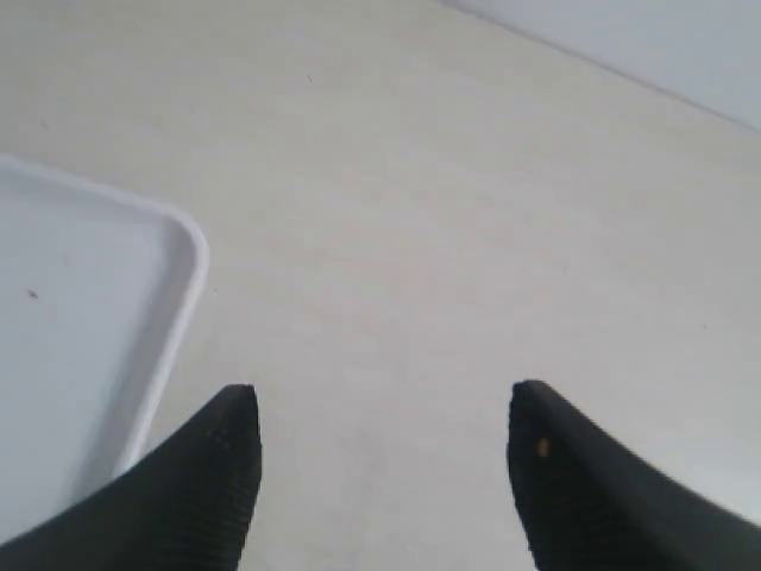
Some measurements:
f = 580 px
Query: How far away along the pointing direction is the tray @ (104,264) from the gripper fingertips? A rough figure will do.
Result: Approximately 166 mm.
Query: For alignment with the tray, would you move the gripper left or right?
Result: Left.
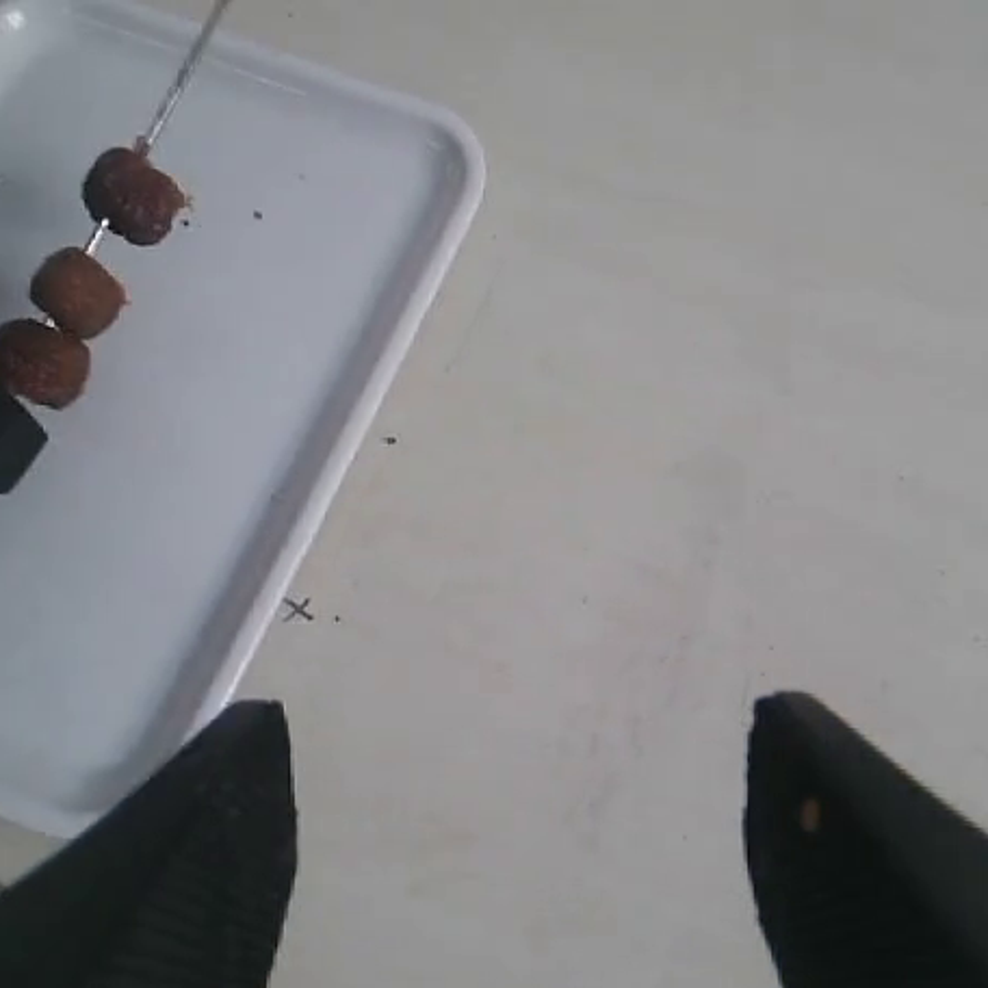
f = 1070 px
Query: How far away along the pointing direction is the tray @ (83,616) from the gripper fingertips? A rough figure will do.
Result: Approximately 184 mm.
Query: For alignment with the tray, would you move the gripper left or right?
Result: Left.
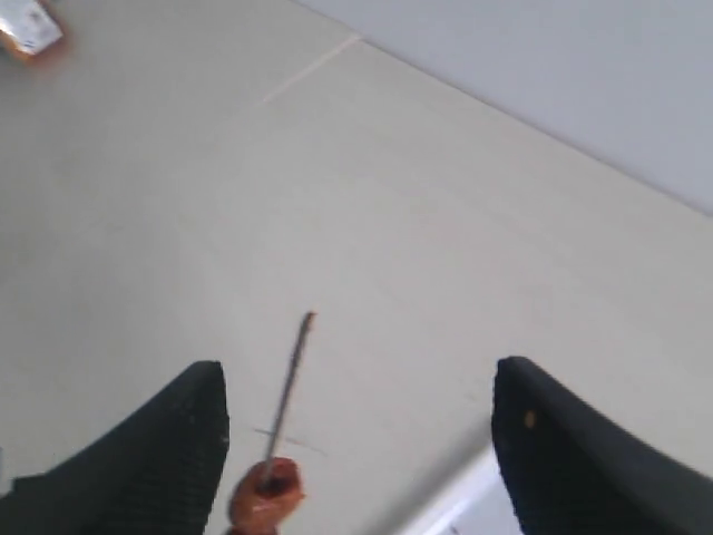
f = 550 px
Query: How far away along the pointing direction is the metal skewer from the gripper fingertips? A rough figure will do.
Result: Approximately 317 mm.
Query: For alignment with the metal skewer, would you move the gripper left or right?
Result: Left.
